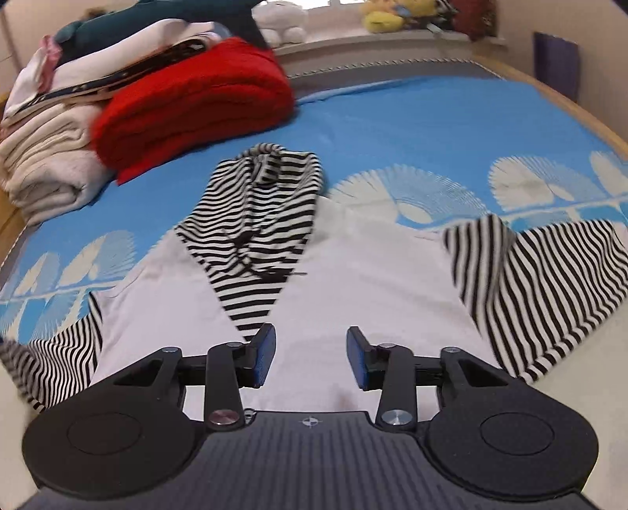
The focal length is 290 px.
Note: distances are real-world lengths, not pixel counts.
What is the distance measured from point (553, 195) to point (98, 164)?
1.166 meters

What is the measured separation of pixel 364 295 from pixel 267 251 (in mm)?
160

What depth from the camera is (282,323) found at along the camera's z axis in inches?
13.16

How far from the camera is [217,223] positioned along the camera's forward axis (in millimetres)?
494

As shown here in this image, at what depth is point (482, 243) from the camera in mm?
316

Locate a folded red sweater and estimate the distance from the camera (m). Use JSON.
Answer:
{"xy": [196, 98], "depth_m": 0.603}

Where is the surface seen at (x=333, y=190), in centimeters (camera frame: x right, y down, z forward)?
(3.5, -12.5, 49.3)

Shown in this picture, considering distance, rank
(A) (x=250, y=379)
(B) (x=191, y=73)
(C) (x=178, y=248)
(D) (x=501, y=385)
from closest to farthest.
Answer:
(D) (x=501, y=385)
(A) (x=250, y=379)
(C) (x=178, y=248)
(B) (x=191, y=73)

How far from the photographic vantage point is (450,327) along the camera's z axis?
11.59 inches

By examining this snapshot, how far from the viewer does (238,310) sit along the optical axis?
1.176 feet

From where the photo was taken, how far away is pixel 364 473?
0.137 feet

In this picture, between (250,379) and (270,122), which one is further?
(270,122)

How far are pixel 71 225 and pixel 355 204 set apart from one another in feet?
2.803

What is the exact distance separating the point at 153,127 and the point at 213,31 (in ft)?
1.172

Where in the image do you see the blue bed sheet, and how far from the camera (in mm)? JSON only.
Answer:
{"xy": [431, 130], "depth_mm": 568}

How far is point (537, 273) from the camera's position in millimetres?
287

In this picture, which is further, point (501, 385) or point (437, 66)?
point (437, 66)

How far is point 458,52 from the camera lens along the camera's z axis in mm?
913

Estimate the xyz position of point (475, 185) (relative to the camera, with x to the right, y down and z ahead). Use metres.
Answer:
(0.275, -0.132, 0.431)
